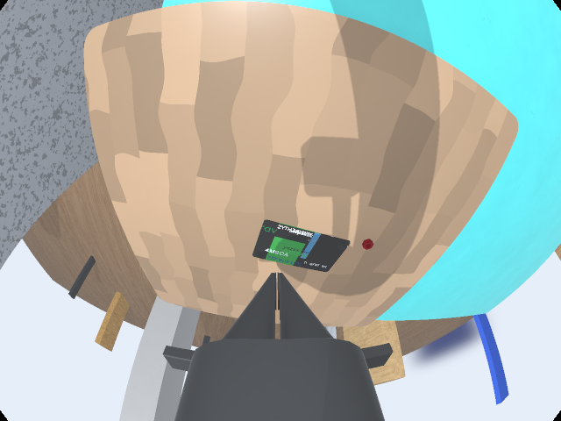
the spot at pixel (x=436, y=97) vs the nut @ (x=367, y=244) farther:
the nut @ (x=367, y=244)
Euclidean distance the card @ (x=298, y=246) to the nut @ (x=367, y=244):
6.7 cm
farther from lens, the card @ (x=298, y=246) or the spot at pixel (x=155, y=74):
the card @ (x=298, y=246)
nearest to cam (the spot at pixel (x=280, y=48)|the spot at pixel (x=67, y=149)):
the spot at pixel (x=280, y=48)
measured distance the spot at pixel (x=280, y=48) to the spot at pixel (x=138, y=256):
28.4 cm
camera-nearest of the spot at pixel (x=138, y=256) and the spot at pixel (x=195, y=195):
the spot at pixel (x=195, y=195)
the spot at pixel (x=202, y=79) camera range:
11.3 cm
